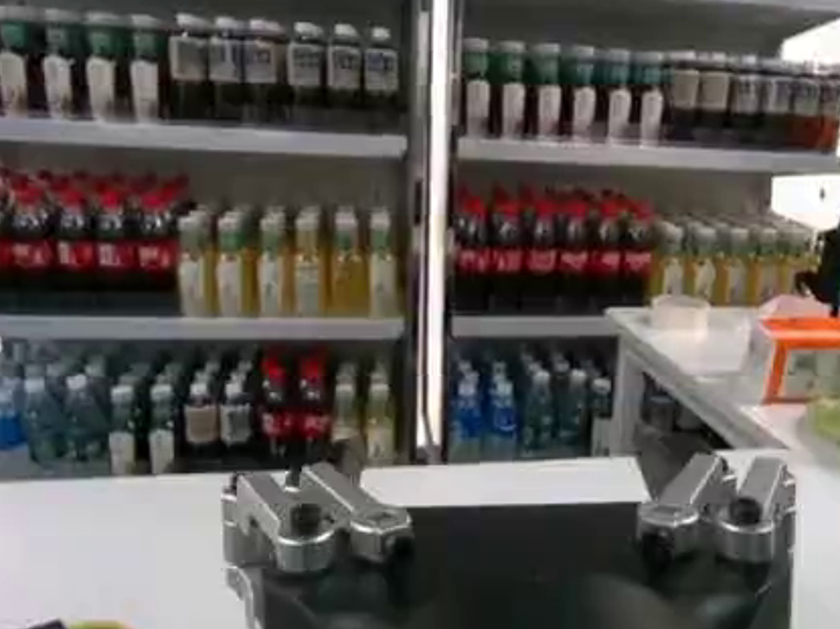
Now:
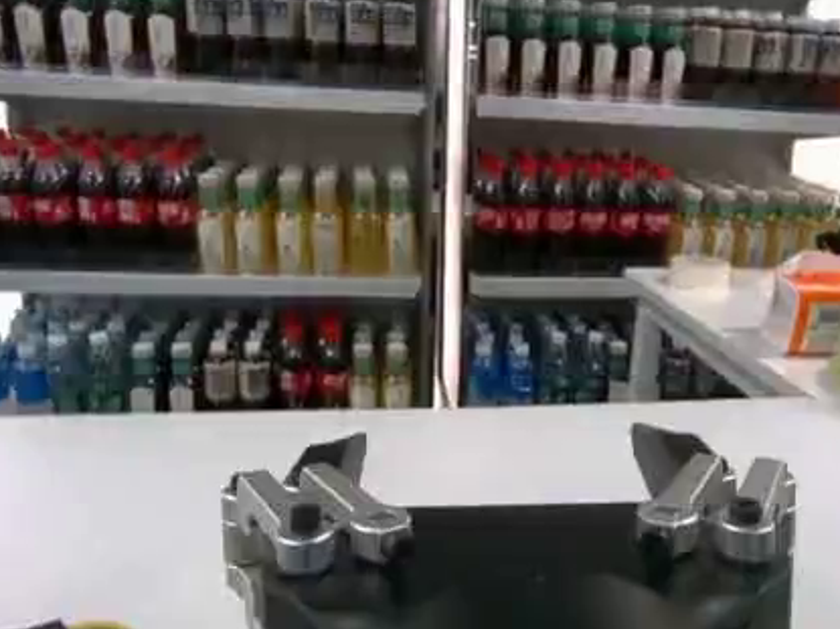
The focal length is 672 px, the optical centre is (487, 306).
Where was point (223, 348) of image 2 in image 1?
[204, 391]
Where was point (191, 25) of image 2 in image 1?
[174, 71]
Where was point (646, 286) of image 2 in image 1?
[627, 326]
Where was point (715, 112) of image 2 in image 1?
[693, 152]
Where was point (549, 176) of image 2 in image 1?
[531, 216]
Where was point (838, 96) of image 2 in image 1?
[813, 136]
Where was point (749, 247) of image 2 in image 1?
[729, 285]
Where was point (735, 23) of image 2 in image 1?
[711, 65]
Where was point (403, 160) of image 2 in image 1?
[386, 202]
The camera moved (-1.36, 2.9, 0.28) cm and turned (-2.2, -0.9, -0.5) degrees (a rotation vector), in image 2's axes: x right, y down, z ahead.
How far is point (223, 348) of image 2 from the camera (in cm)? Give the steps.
Same point in image 1: (204, 391)
Lens distortion: small
Corrected for the turn = (204, 391) rotated by (2.2, 0.9, 0.5) degrees = (217, 362)
Shift in y = 362 − 348 = 14 px
Pixels from centre = 362 − 306 = 56 px
Depth = (focal length × move down − pixels from centre × move ahead) ÷ shift = (672 × 2.9 − 56 × 0.28) ÷ 14 = (1948.8 − 15.68) ÷ 14 = 1933.12 ÷ 14 = 138.1 cm
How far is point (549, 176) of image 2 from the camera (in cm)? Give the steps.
Same point in image 1: (531, 216)
Lens distortion: small
Corrected for the turn = (531, 216) rotated by (2.2, 0.9, 0.5) degrees = (543, 190)
Shift in y = 190 − 176 = 14 px
Pixels from centre = 190 − 306 = -116 px
Depth = (focal length × move down − pixels from centre × move ahead) ÷ shift = (672 × 2.9 − (-116) × 0.28) ÷ 14 = (1948.8 − (-32.48)) ÷ 14 = 1981.28 ÷ 14 = 141.5 cm
